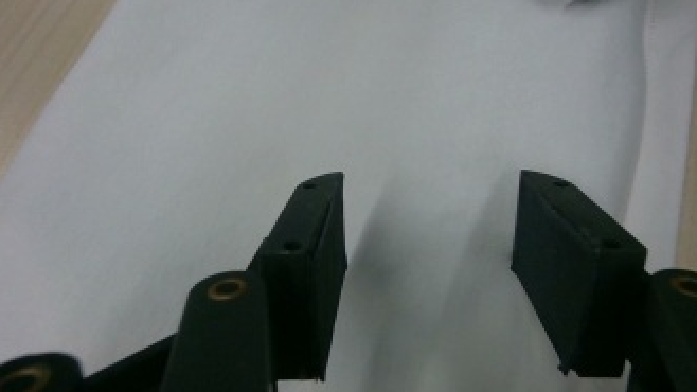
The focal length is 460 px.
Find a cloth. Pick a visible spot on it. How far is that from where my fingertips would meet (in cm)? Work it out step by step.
Where the fingertips would meet: at (437, 202), depth ≈ 11.2 cm
Cloth: at (371, 81), depth ≈ 14.2 cm
Ahead = object depth - fingertip depth = 14.2 - 11.2 = 3.0 cm
Right of the fingertips ≈ -1.8 cm
Down from the fingertips ≈ -3.6 cm
Distance = sqrt(ahead^2 + right^2 + down^2) = sqrt(3.0^2 + (-1.8)^2 + (-3.6)^2) = 5.0 cm
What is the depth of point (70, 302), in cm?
11.7
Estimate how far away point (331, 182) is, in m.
0.093
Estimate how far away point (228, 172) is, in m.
0.139
